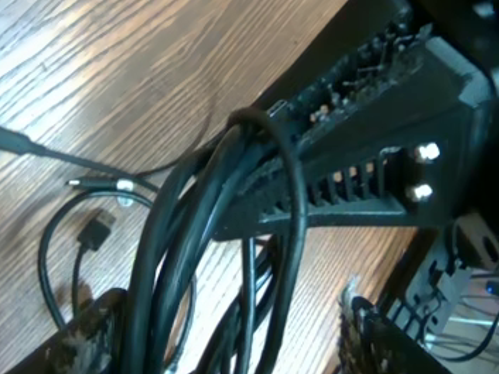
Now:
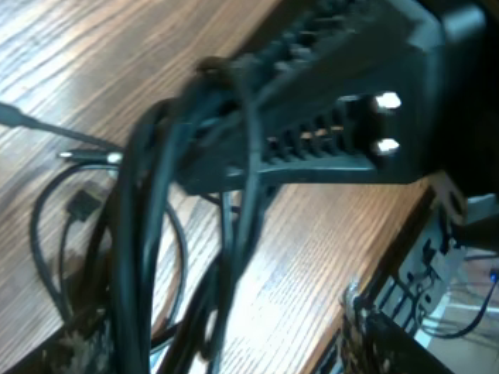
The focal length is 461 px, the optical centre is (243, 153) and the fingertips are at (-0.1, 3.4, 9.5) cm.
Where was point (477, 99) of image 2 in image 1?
out of view
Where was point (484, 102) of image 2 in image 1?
out of view
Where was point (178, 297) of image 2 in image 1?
[187, 323]
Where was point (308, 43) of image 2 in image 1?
[347, 92]
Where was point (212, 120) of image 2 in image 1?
[247, 171]
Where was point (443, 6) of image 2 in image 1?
[490, 61]
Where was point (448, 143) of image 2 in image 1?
[484, 189]
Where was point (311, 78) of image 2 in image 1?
[352, 129]
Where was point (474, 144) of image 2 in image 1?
out of view
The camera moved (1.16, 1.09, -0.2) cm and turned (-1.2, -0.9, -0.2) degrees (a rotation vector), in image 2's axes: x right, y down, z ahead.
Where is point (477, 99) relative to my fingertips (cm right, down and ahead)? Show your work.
Match in image 1: out of view, so can't triangulate
Depth by eye ≈ 11.8 cm
Right of the camera = (x - centre x) · depth / focal length = (477 - 243) · 11.8 / 461 = 6.0 cm
Down from the camera = (y - centre y) · depth / focal length = (99 - 153) · 11.8 / 461 = -1.4 cm
Offset = (right, down, depth) - fingertips = (6.0, -1.4, 11.8) - (-0.1, 3.4, 9.5) = (6.1, -4.8, 2.3) cm
Would the fingertips close on that exact spot? no
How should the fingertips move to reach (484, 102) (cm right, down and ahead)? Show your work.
Match in image 1: out of view, so can't triangulate
Depth by eye ≈ 11.7 cm
Right of the camera = (x - centre x) · depth / focal length = (484 - 243) · 11.7 / 461 = 6.1 cm
Down from the camera = (y - centre y) · depth / focal length = (102 - 153) · 11.7 / 461 = -1.3 cm
Offset = (right, down, depth) - fingertips = (6.1, -1.3, 11.7) - (-0.1, 3.4, 9.5) = (6.2, -4.7, 2.2) cm
Would the fingertips close on that exact spot? no
